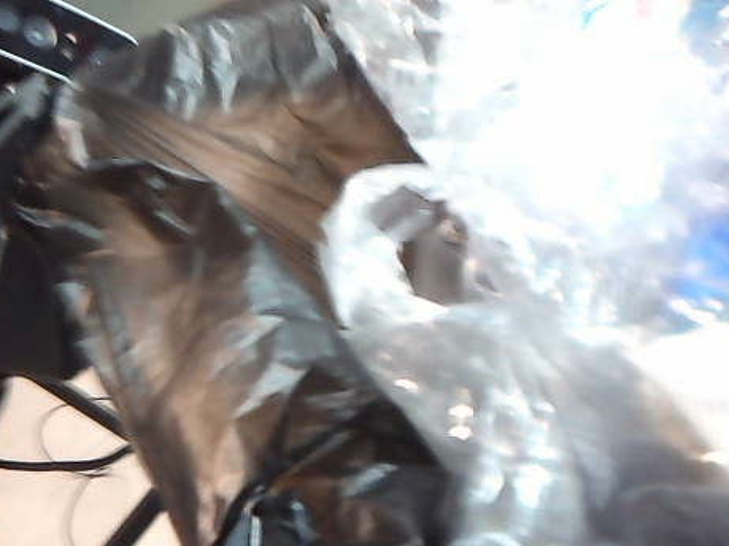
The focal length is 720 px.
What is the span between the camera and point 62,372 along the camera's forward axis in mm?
182

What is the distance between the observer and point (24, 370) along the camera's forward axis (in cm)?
17.8

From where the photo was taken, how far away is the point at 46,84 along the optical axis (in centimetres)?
14.3

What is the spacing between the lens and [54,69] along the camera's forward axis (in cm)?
21.9

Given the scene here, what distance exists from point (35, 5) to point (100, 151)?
0.11m

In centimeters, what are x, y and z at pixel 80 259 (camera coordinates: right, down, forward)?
(-5.6, -0.3, 14.1)

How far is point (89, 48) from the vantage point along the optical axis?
0.739ft

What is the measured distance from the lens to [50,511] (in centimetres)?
173.6

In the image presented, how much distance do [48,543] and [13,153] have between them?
179.4 centimetres

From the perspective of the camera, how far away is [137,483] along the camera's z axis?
5.400 ft

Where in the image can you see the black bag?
[207,259]

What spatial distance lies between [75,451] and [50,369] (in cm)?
176.2

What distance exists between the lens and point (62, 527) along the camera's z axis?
167.7cm

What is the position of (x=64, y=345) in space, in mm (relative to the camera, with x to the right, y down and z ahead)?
(-75, 18, 178)
